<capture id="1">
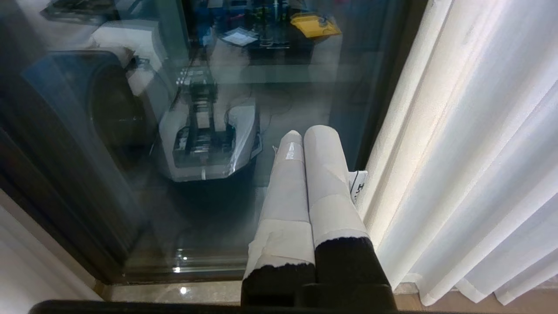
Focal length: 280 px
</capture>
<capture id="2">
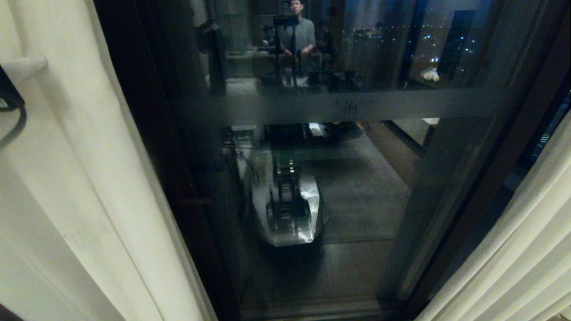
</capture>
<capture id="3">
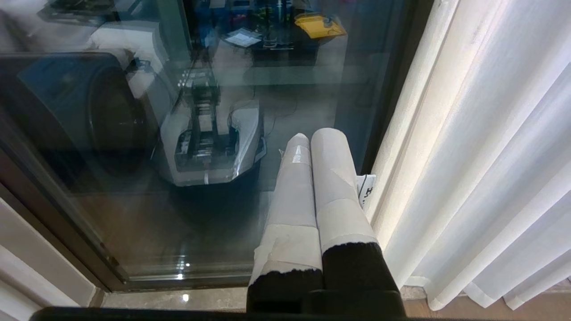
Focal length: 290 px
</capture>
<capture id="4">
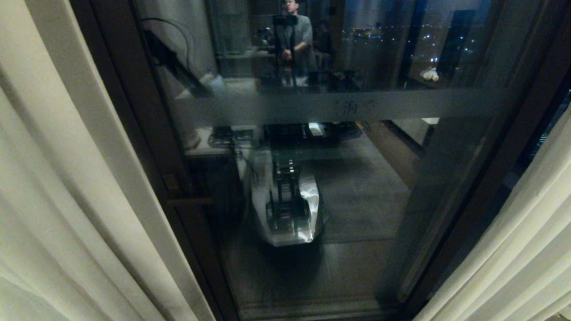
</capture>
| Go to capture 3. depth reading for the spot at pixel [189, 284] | 114 cm |
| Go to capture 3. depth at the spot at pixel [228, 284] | 115 cm |
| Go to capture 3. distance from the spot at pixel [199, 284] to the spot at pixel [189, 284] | 4 cm |
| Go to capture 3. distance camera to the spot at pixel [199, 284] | 115 cm |
